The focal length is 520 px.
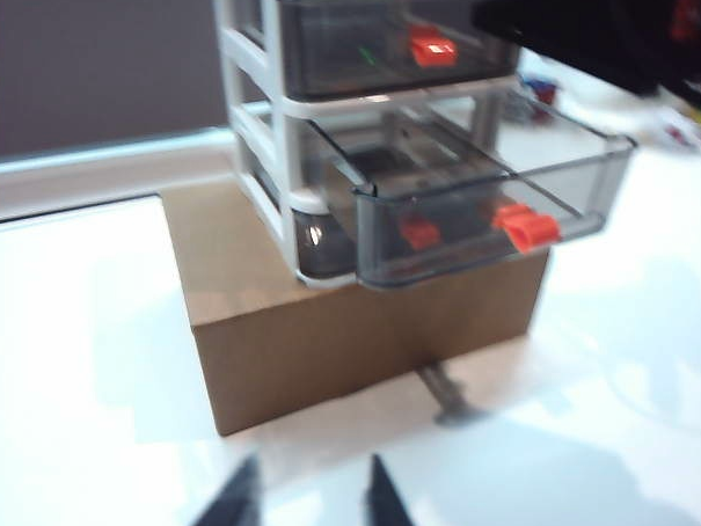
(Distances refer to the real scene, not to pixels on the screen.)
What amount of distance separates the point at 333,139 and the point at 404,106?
0.129ft

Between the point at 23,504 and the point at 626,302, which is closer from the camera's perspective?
the point at 23,504

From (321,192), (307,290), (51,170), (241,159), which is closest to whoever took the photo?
(321,192)

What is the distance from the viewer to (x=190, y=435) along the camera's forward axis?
1.105 ft

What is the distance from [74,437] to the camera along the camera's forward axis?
1.113 feet

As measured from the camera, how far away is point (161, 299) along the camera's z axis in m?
0.454

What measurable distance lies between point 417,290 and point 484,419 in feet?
0.313

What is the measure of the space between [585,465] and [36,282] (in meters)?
0.464

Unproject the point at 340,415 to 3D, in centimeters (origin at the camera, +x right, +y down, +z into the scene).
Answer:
(-0.7, 10.0, 34.5)

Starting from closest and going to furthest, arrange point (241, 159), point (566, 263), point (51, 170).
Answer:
1. point (241, 159)
2. point (566, 263)
3. point (51, 170)

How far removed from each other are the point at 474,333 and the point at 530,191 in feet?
0.571

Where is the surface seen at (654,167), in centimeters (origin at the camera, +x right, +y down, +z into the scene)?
(38.2, -12.0, 65.4)

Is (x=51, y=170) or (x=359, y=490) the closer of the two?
(x=359, y=490)

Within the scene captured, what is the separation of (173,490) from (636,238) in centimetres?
46.5

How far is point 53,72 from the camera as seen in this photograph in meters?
0.600

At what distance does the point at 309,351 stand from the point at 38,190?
0.486 m

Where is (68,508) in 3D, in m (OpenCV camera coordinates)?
(-0.157, 0.137, 0.299)

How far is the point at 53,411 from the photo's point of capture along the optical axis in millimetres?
356

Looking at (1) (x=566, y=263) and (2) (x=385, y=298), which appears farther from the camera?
(1) (x=566, y=263)

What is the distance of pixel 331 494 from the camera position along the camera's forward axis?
300mm

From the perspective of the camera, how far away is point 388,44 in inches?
9.58

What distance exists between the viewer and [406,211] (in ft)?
0.683

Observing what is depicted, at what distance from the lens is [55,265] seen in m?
0.502
